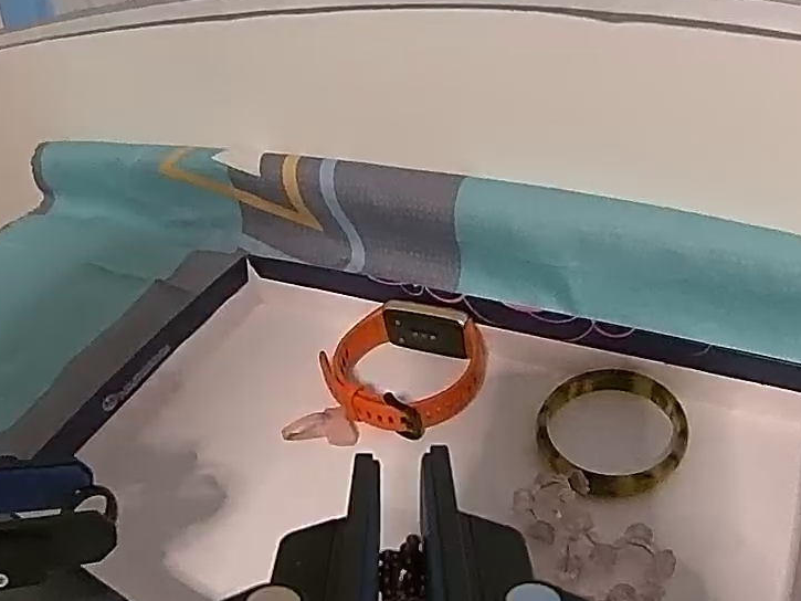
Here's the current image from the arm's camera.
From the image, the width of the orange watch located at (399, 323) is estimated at 7.0 cm.
